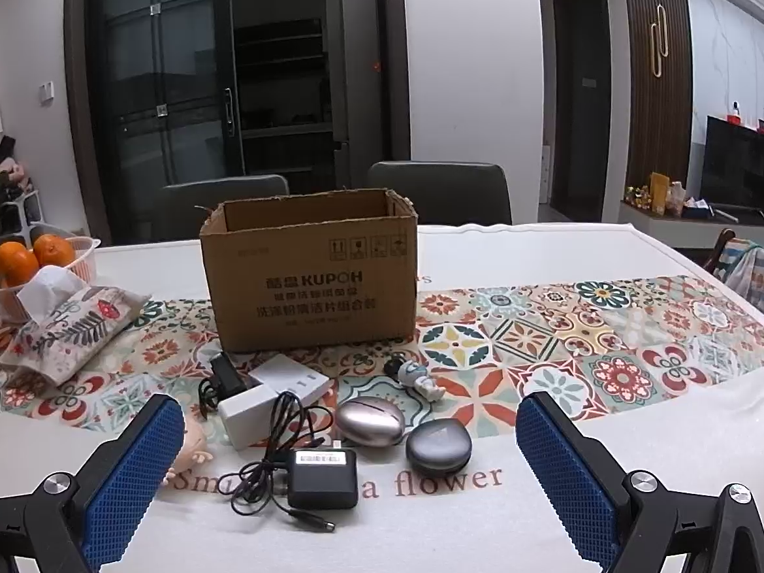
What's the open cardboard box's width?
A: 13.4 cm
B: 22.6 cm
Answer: B
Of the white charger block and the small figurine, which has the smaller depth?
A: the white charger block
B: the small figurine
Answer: A
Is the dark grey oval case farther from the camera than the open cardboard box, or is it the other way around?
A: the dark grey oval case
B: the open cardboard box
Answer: B
